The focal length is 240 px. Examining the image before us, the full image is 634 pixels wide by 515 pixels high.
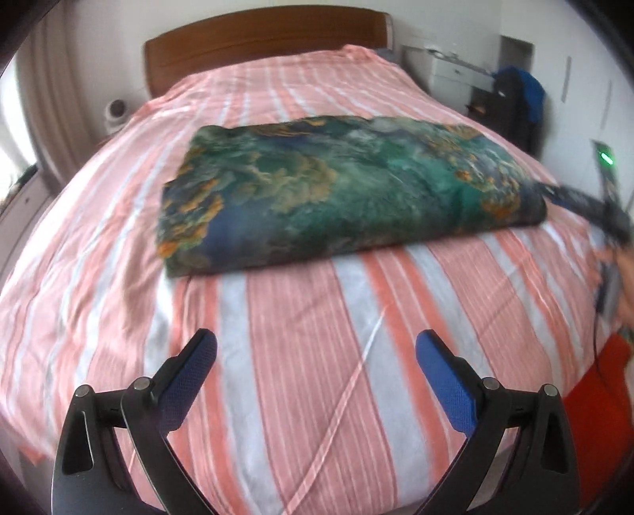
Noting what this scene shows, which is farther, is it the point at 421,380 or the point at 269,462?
the point at 421,380

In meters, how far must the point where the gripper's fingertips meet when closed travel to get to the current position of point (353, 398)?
0.08

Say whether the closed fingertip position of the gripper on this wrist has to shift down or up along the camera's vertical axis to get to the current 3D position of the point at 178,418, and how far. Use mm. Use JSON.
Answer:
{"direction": "down", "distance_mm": 21}

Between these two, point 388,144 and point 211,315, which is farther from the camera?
point 388,144

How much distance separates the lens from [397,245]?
0.836ft

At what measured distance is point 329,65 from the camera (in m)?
1.16

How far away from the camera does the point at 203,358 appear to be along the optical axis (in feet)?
0.31

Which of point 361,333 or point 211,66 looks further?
point 211,66

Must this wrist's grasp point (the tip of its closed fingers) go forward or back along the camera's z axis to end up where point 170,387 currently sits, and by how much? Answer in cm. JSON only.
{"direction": "back", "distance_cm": 6.5}

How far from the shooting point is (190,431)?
5.55 inches

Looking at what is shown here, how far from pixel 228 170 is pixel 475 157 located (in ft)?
1.07

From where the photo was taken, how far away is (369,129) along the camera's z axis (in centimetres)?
31.3

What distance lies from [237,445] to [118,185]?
55.5cm

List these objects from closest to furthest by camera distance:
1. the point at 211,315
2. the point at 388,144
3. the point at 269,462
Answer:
the point at 269,462
the point at 211,315
the point at 388,144

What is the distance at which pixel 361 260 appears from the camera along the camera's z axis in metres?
0.24

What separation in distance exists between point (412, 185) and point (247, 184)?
0.557 ft

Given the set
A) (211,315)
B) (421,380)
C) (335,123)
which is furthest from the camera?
(335,123)

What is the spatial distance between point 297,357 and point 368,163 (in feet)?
0.70

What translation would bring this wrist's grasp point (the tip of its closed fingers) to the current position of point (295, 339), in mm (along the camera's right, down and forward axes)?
(-15, 29, 63)

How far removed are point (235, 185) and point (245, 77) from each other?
1.28 meters

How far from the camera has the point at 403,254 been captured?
247mm

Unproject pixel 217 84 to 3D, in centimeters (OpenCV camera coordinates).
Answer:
(-53.5, -98.2, 100.2)

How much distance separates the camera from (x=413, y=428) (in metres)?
0.14

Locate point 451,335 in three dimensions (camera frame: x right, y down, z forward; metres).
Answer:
(0.123, 0.065, 0.187)

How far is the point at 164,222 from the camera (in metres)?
0.21

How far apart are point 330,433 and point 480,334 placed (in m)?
0.16

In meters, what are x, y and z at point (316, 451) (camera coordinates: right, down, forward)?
(0.001, 0.134, 0.136)
